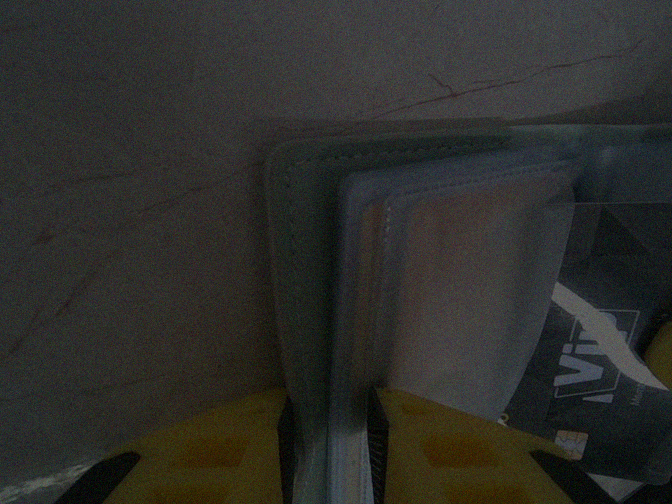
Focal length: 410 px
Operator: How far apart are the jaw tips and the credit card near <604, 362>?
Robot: 3.0 inches
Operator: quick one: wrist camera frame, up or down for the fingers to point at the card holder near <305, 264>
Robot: up
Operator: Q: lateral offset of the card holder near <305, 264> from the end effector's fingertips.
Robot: 0.2 inches to the left
